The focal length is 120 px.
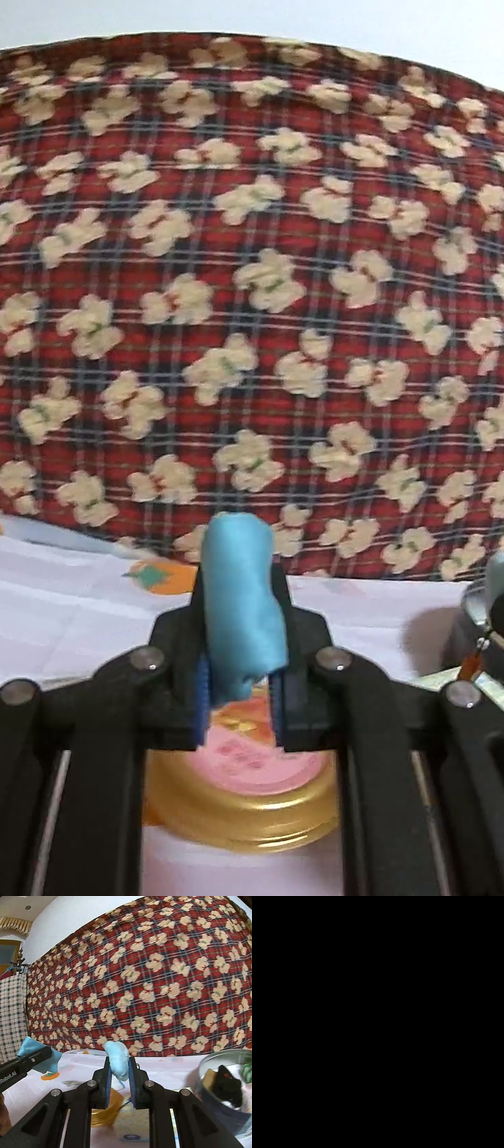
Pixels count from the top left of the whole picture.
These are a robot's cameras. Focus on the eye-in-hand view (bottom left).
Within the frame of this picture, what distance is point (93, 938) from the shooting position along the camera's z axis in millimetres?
486

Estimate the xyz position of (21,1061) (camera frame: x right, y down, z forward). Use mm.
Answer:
(-116, 42, 88)

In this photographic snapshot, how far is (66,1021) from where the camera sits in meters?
0.631

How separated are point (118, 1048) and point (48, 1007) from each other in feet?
2.530

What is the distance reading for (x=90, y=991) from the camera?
1.736ft

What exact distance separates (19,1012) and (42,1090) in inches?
35.12

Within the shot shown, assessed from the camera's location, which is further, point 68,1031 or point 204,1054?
point 68,1031

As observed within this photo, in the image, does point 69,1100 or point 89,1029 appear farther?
point 89,1029

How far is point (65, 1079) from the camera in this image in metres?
0.354

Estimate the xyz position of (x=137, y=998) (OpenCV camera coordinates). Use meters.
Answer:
(0.045, -0.091, 0.455)

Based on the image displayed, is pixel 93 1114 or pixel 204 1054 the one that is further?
pixel 204 1054

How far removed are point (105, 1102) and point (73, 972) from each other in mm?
668

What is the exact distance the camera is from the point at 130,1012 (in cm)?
47.6

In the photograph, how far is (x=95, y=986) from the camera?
0.513 metres

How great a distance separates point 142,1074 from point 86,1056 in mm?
562

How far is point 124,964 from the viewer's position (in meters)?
0.444

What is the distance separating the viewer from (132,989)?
457mm
